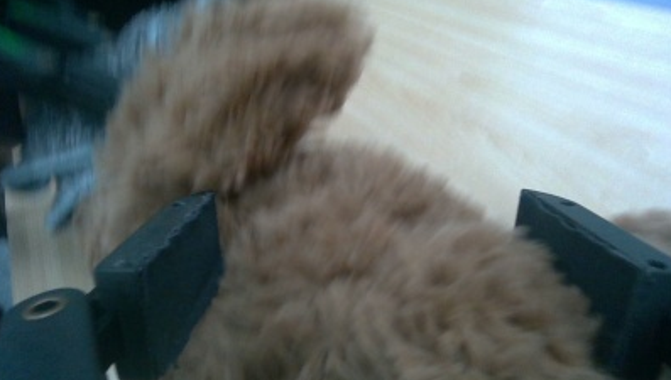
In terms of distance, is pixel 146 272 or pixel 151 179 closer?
pixel 146 272

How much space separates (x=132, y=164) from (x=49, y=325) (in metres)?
0.06

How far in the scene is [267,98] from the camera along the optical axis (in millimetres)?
94

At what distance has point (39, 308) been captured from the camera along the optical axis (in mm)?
62

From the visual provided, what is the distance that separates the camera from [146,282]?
6.3 cm

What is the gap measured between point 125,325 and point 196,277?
0.02 metres

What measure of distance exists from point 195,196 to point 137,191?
0.082 feet

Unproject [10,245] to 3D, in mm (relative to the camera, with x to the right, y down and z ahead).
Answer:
(-242, 42, 270)

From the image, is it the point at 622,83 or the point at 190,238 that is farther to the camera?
the point at 622,83

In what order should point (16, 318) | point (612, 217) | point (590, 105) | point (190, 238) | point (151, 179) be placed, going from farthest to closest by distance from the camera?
point (590, 105), point (612, 217), point (151, 179), point (190, 238), point (16, 318)

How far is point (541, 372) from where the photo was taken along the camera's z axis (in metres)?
0.07

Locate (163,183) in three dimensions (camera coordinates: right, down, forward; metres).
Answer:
(-0.046, -0.002, 0.098)

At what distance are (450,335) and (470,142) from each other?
22.5cm

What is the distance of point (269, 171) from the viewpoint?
0.10 meters

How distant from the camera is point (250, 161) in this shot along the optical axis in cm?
9.7

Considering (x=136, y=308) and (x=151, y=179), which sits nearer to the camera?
(x=136, y=308)

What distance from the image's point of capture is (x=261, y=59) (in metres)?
0.09

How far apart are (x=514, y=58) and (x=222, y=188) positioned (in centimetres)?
33.5

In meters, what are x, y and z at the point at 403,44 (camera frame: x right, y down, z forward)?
(0.071, -0.152, 0.383)

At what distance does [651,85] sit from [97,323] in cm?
38.5

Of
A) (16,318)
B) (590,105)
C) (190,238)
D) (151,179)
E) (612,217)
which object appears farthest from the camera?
(590,105)

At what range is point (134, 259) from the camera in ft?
0.21

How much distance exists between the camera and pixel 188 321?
76 mm
